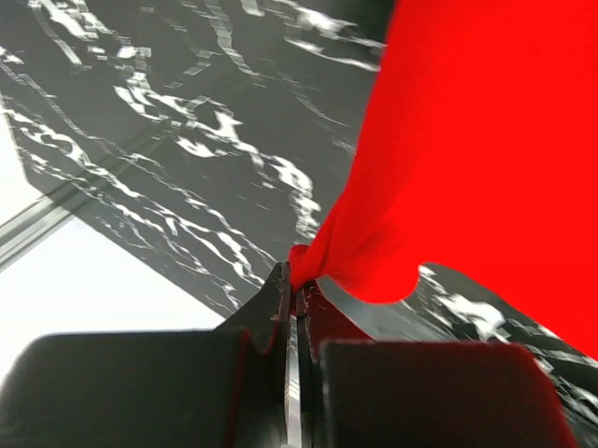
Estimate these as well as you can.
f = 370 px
If you stretched a string from the point at x=439, y=95 straight to the point at x=251, y=204, how long would it be?
=> Looks like 15.1 centimetres.
Could you estimate how far the point at x=439, y=95 is from the camera?
=> I'd say 15.6 centimetres.
Of the two, the point at x=251, y=204 and the point at x=263, y=287, which is closest to the camera?
=> the point at x=263, y=287
Tell which is farther away: the point at x=118, y=181 or the point at x=325, y=72.
=> The point at x=118, y=181 is further away.
Is the point at x=307, y=90 further back in the scene than the point at x=106, y=302? Write 1 for yes and 0 for no.
=> 0
How far would I have to move to get from the point at x=106, y=302 to the point at x=118, y=181 in a straight line?
=> About 18.4 centimetres.
How far do you reckon the point at x=263, y=287 is from the point at x=307, y=90?
=> About 11.6 centimetres apart.
